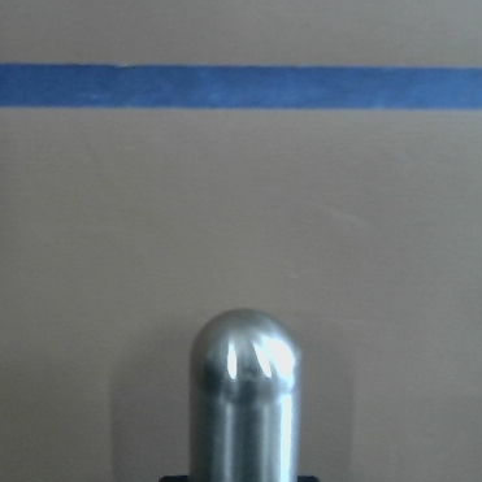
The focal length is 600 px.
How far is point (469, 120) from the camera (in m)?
0.144
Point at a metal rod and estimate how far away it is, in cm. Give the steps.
Location: (244, 356)
Endpoints: (190, 402), (298, 404)
Size in the image = √((298 − 190)² + (404 − 402)²) = 108 px
Real size ≈ 2.8 cm
Distance from the camera = focal length × real size ÷ size in the image = 600 × 2.8 ÷ 108 = 15.6 cm
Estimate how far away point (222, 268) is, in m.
0.150
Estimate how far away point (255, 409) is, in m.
0.147
